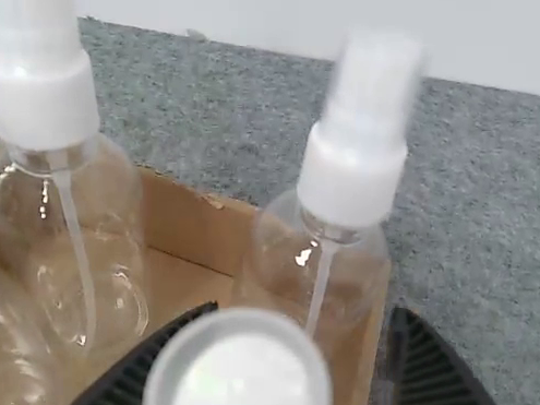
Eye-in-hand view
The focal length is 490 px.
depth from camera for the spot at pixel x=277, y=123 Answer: 31.6 centimeters.
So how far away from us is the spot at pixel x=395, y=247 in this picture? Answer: 27.6 centimeters.
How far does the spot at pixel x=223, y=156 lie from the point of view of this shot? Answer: 29.4 centimeters.
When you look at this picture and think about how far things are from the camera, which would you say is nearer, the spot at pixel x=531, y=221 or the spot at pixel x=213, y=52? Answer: The spot at pixel x=531, y=221.
